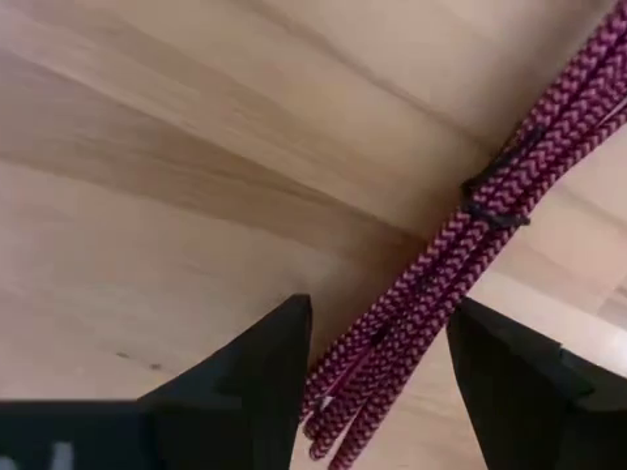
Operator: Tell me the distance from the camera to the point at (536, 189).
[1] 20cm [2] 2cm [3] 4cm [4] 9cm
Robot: 4
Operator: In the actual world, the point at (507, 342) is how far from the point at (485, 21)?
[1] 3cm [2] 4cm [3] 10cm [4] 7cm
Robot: 4
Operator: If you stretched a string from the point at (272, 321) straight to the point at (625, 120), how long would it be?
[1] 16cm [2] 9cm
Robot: 2
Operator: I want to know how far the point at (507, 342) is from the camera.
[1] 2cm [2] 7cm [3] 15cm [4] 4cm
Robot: 2
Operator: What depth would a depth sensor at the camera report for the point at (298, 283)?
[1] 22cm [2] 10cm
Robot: 2
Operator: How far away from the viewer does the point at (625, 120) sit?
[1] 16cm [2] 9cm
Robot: 2
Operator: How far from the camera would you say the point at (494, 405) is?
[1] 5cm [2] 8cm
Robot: 2
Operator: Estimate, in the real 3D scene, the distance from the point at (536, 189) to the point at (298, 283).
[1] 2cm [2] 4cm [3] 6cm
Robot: 3
